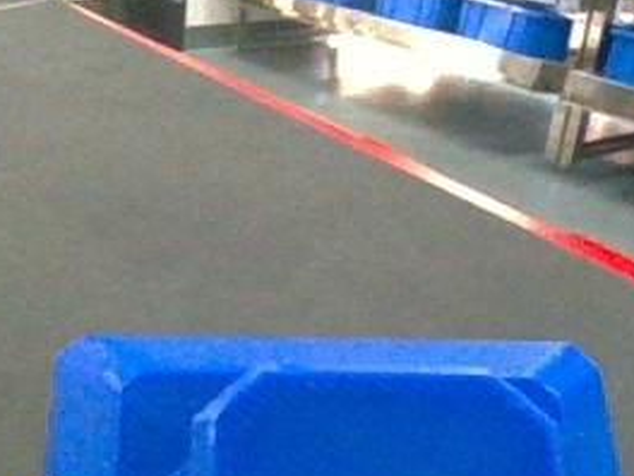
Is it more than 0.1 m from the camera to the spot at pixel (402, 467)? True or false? false
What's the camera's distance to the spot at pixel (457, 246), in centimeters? 77.0
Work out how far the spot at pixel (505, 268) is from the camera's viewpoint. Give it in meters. 0.738
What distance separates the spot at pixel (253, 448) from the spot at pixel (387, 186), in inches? 32.4
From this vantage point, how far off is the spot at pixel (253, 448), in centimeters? 6.3
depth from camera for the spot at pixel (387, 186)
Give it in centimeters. 88.2
